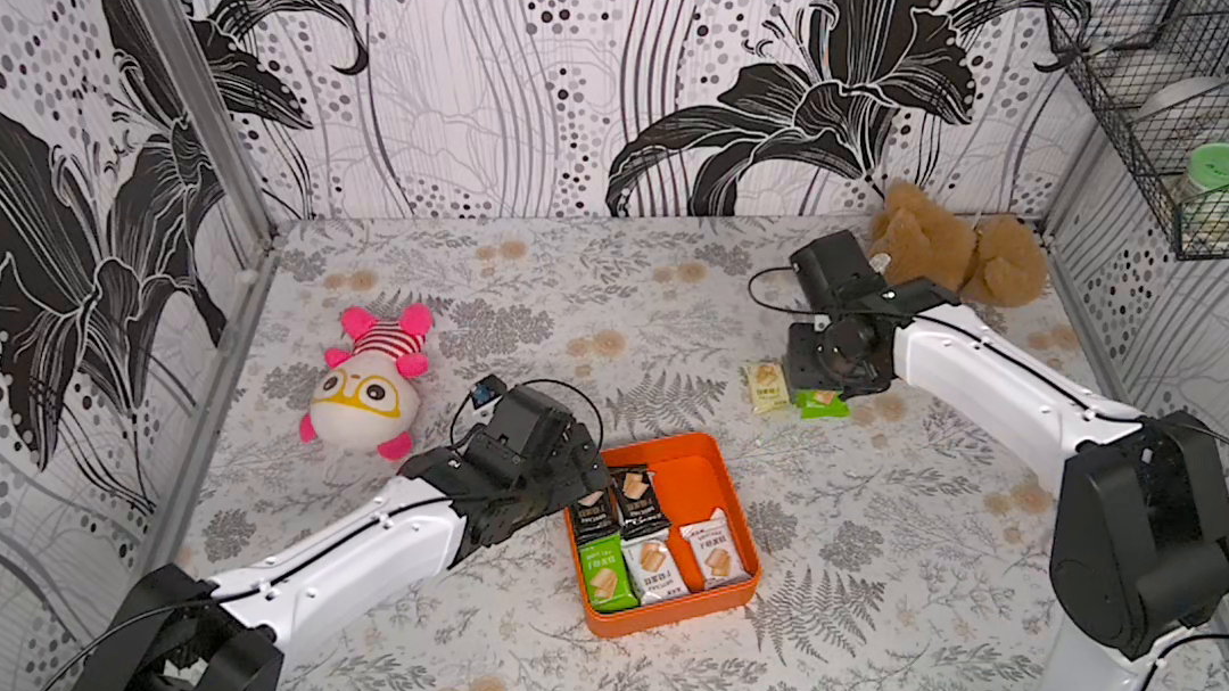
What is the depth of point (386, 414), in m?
0.953
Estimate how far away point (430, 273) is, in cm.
118.4
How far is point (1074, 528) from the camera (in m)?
0.501
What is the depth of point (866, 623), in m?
0.867
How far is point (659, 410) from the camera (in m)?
1.040
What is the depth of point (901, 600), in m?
0.878
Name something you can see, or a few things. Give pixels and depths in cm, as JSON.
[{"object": "pink white plush toy", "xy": [362, 389], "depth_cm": 96.4}]
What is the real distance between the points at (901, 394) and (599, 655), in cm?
49.0
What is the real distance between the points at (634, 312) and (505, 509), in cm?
53.1
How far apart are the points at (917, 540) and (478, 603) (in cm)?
48.6
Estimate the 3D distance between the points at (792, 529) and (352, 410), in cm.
51.6
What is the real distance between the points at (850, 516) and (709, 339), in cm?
29.0
